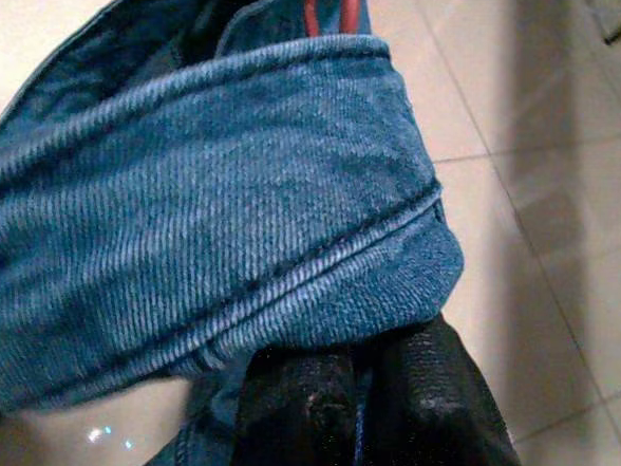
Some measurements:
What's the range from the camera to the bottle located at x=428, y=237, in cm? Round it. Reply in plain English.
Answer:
This image doesn't seem to have a bottle in it.
Where in the image do you see the blue denim garment, and how far from the camera (in cm)?
Answer:
x=207, y=210, 6 cm
